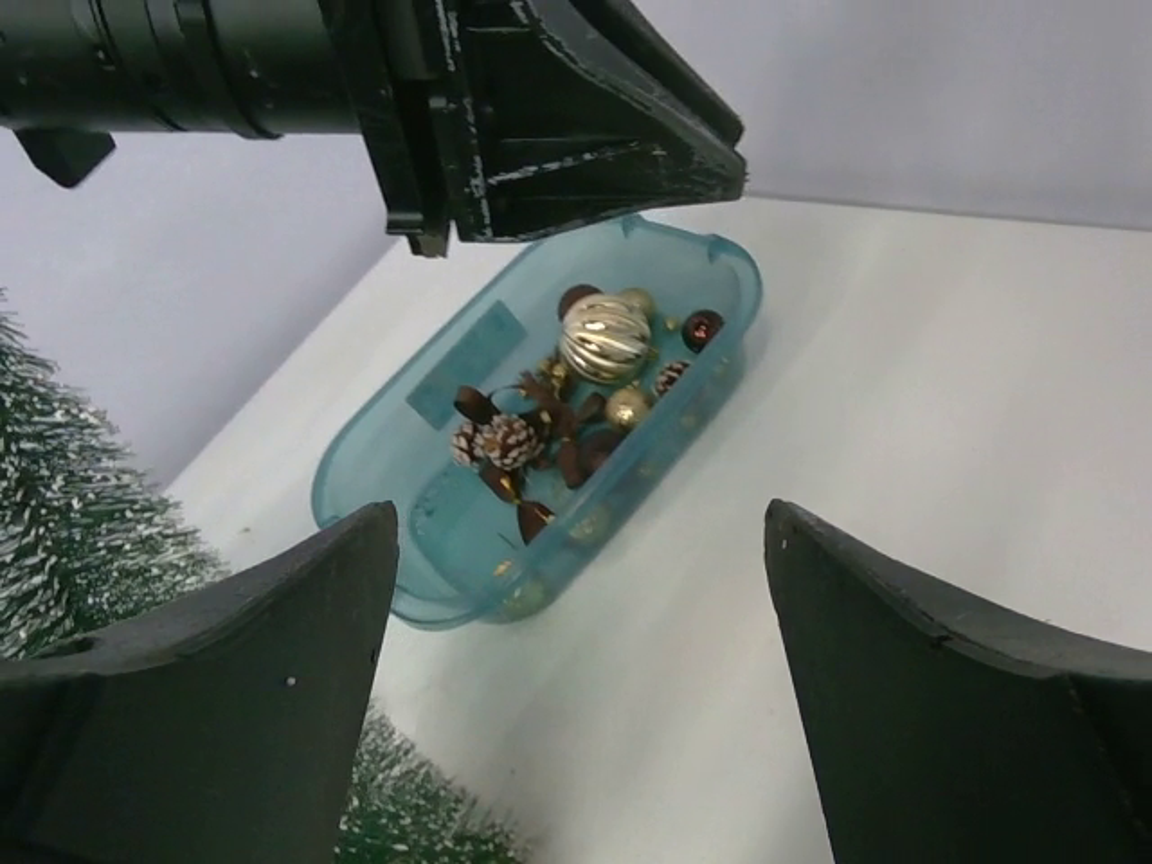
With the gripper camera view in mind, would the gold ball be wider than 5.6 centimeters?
Yes.

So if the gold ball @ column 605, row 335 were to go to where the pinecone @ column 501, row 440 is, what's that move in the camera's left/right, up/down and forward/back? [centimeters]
Left: 8.4 centimeters, down: 8.3 centimeters, forward: 0.9 centimeters.

